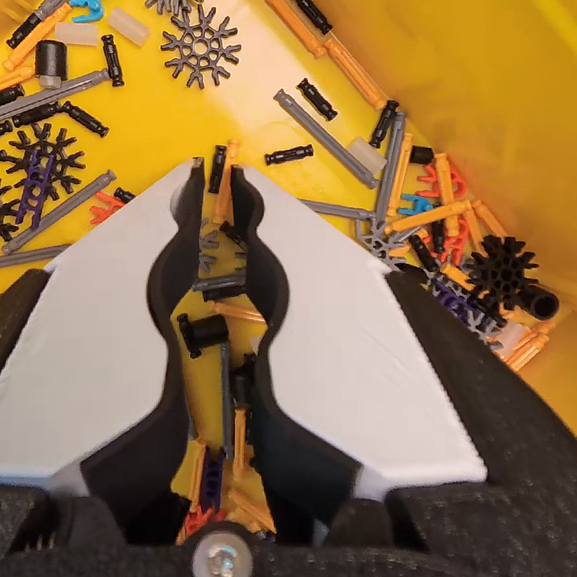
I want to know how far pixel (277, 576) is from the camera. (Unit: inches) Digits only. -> 2.2
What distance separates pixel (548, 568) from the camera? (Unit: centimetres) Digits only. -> 6.4
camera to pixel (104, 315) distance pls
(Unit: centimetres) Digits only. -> 8.4
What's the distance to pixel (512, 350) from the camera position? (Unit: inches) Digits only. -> 7.0
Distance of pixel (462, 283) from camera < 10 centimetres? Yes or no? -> No
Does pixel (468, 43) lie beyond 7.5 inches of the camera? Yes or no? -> No
